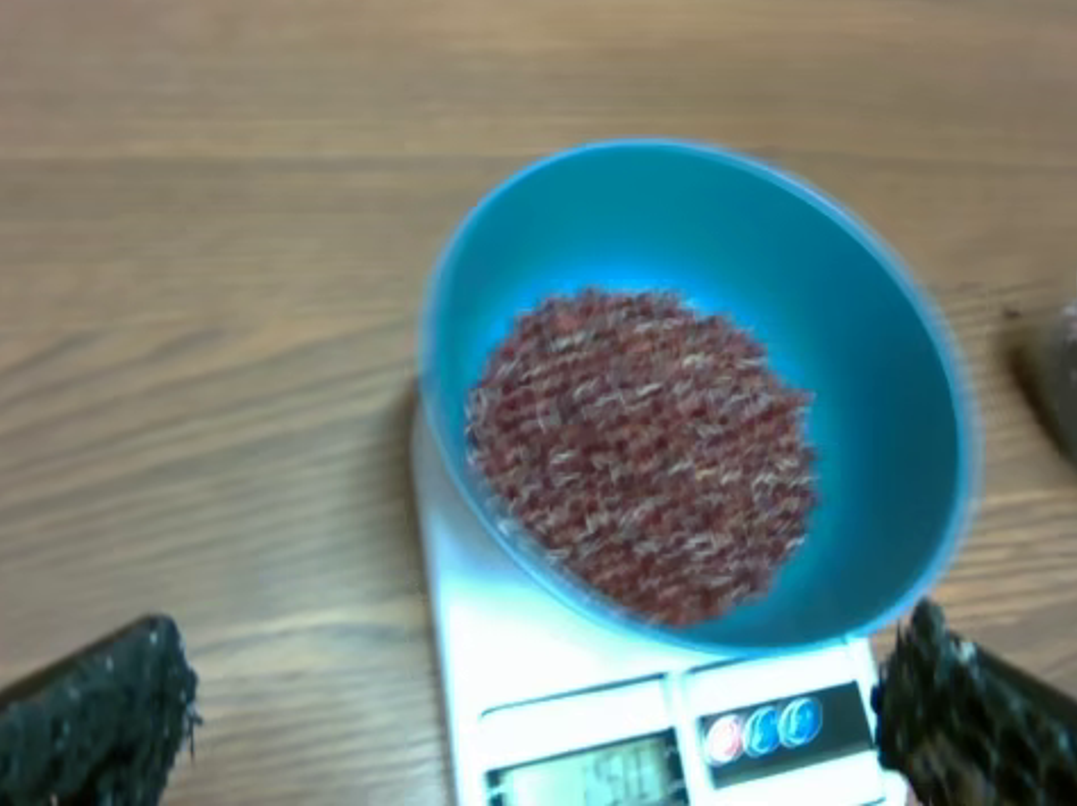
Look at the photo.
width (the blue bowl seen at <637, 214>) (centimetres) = 16.6
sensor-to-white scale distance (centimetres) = 24.2
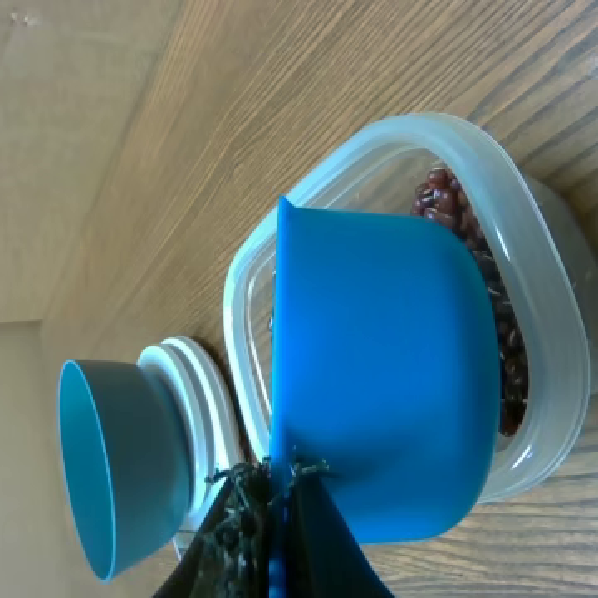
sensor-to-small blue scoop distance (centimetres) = 10.5
